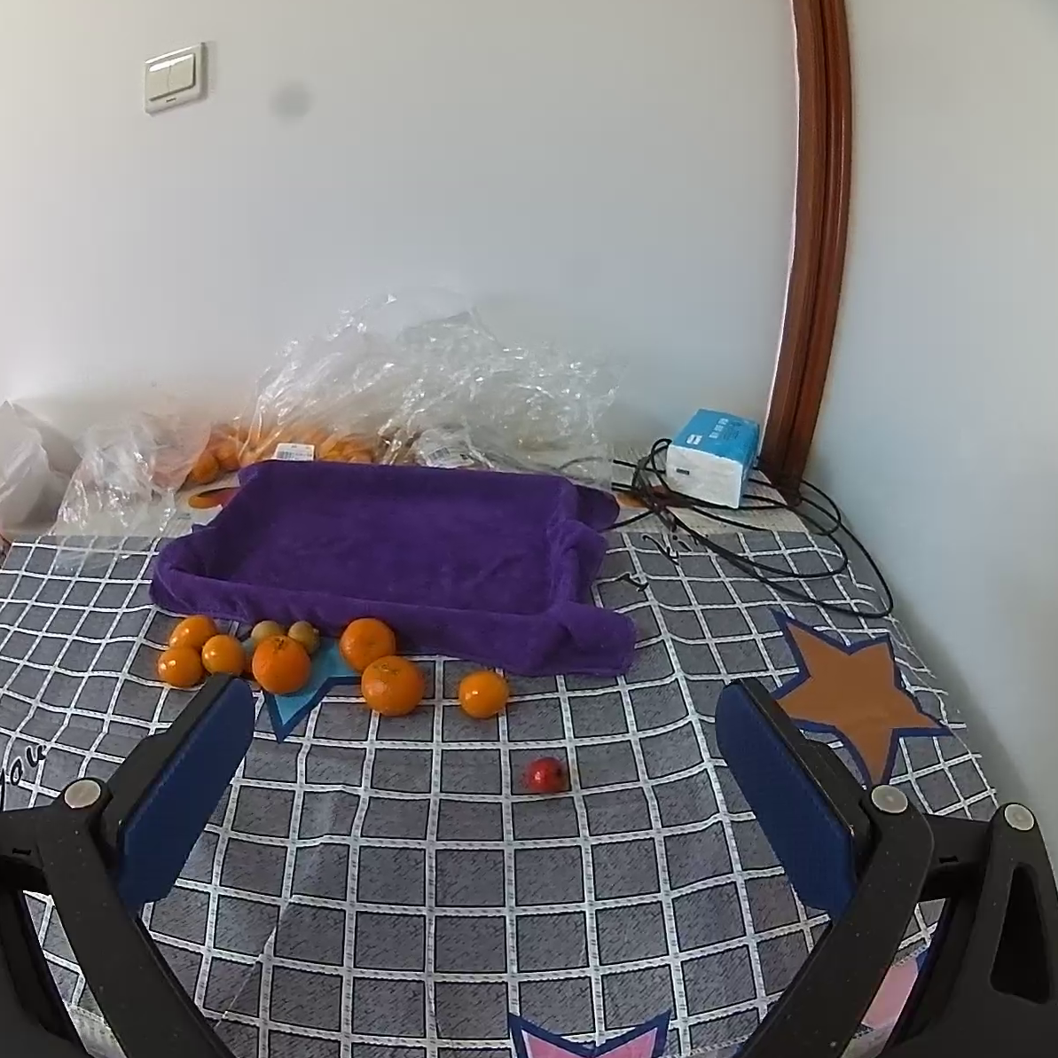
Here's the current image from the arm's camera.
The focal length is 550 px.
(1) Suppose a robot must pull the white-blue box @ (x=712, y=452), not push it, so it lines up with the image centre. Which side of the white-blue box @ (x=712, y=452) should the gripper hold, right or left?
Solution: left
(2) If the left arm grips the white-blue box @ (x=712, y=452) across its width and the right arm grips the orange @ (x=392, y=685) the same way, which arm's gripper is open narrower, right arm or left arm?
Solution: right arm
